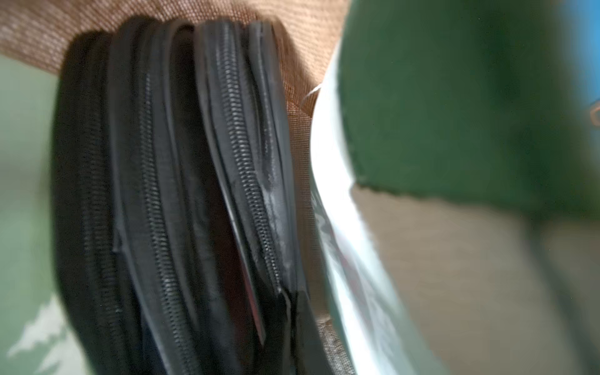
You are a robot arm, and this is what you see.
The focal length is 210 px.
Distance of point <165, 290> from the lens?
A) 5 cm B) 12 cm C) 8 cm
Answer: C) 8 cm
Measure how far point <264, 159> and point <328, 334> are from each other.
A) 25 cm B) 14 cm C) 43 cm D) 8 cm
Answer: B) 14 cm
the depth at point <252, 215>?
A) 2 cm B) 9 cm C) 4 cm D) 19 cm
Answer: B) 9 cm
